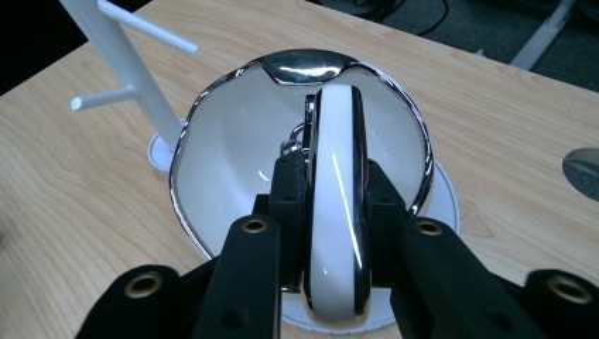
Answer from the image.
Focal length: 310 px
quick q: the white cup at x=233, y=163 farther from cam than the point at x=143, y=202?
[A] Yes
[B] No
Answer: B
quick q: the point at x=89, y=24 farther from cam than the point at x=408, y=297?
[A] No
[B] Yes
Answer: B
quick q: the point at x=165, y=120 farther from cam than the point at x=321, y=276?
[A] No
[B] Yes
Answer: B
